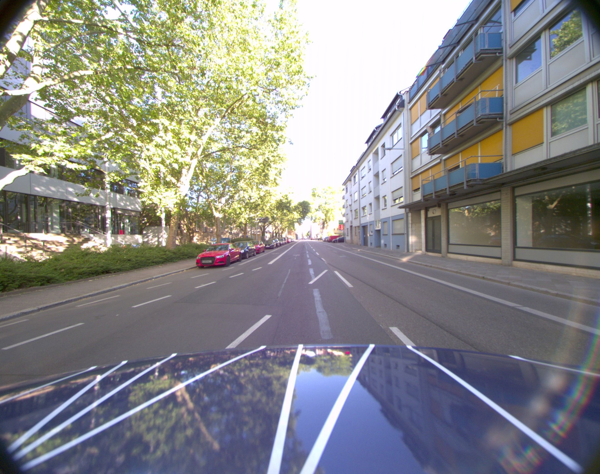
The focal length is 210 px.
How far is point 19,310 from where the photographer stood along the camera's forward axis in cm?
550

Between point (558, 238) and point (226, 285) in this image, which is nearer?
point (226, 285)

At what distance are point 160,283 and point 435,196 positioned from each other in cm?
1417

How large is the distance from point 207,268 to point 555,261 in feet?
52.2

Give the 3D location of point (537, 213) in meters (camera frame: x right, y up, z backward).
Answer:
(14.25, 1.54, -12.71)

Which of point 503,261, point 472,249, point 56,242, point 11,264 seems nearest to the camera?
point 11,264

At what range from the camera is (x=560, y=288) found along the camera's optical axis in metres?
6.01

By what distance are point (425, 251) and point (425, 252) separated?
0.06 m

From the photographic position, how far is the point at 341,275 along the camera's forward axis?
9.05 m

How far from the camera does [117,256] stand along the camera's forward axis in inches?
431

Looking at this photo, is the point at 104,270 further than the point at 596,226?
No

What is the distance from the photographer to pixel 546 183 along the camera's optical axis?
24.8 ft

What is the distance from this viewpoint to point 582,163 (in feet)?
20.3

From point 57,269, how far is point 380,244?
26.3 meters

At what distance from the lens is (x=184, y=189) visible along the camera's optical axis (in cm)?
1499

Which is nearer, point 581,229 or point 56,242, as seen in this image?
point 581,229

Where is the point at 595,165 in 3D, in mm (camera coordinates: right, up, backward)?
(8685, 2188, -6224)

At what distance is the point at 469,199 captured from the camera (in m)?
11.1

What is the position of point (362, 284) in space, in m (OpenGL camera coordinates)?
(2.15, -1.58, -7.40)

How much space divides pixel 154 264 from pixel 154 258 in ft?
1.62

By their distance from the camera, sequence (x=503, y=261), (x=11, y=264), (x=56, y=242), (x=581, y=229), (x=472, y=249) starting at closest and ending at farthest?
1. (x=11, y=264)
2. (x=503, y=261)
3. (x=472, y=249)
4. (x=581, y=229)
5. (x=56, y=242)

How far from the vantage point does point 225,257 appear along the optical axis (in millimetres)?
12337

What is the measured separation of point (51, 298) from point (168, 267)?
6.62 metres
